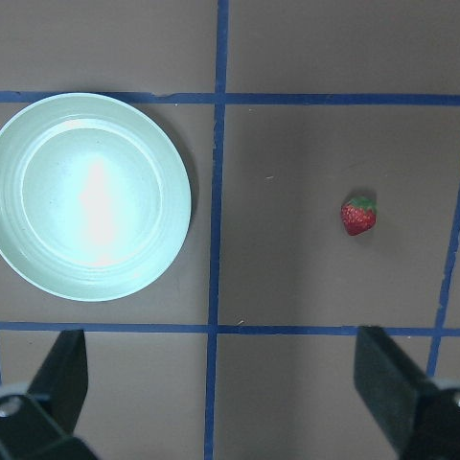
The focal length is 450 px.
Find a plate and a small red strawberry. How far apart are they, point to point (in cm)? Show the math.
Plate: at (85, 191), depth ≈ 43.5 cm
Small red strawberry: at (357, 215), depth ≈ 41.9 cm
Gap across the image ≈ 25.9 cm
Depth gap = 43.5 − 41.9 = 1.6 cm
Distance = √(gap across the image² + depth gap²) = √(25.9² + 1.6²) = 25.9 cm
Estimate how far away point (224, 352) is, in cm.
48.7
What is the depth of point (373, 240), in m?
0.450
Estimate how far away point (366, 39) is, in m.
0.399
